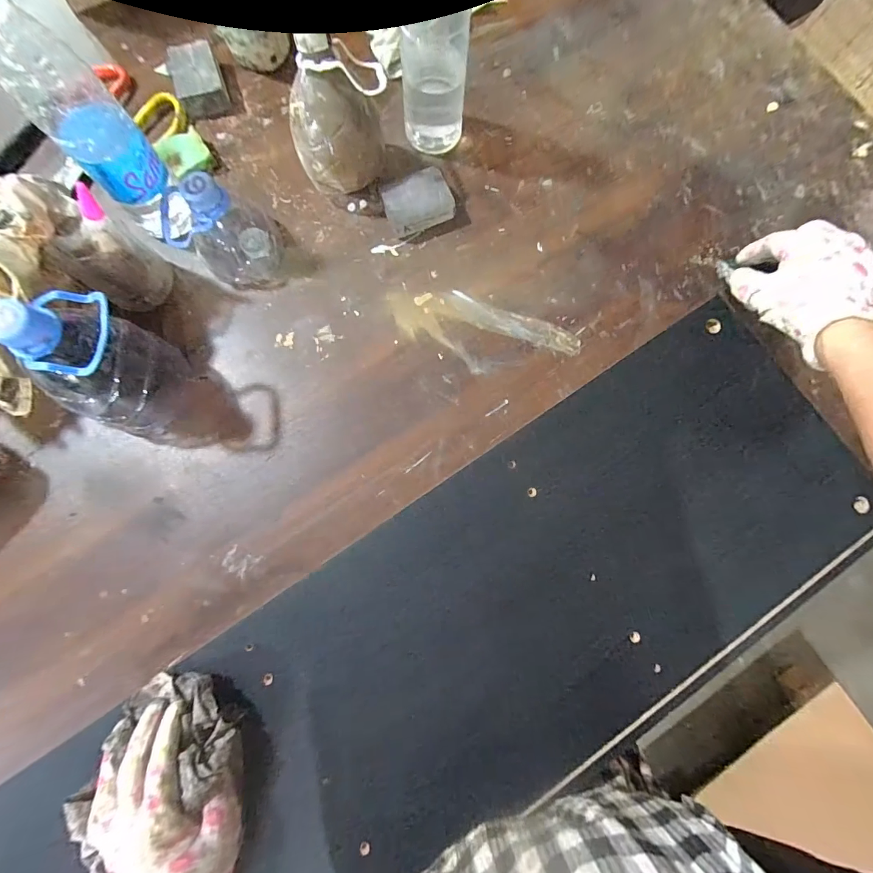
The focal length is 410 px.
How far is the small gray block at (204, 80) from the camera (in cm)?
44.9
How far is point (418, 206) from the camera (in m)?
0.420
